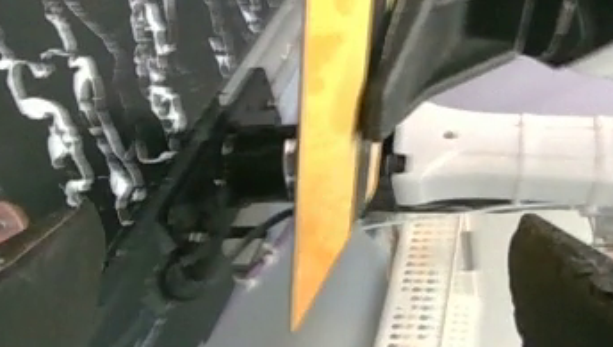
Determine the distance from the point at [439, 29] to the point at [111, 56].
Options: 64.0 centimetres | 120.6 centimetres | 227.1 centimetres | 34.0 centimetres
34.0 centimetres
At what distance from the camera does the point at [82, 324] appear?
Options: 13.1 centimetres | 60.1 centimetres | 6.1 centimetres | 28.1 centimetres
13.1 centimetres
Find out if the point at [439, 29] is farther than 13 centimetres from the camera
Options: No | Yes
Yes
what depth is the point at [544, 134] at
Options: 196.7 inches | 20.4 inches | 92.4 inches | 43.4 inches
20.4 inches
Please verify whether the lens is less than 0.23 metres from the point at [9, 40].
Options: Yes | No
No
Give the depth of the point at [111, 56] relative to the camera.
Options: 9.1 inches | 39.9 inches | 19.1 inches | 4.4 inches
19.1 inches
